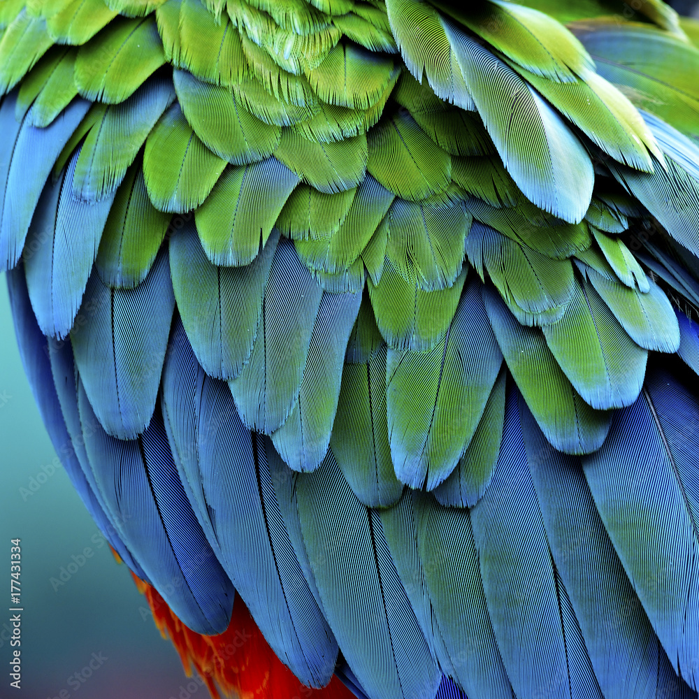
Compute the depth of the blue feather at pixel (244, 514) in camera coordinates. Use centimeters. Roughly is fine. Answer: 32
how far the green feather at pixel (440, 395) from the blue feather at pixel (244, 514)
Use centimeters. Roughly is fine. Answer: 7
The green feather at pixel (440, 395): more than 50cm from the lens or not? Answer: No
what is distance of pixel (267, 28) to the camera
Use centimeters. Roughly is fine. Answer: 32
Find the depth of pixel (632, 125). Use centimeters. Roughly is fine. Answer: 32
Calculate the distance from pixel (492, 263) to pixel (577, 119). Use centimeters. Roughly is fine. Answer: 5
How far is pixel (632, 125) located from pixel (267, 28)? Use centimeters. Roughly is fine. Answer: 12
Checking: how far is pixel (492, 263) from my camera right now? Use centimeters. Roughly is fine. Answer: 31
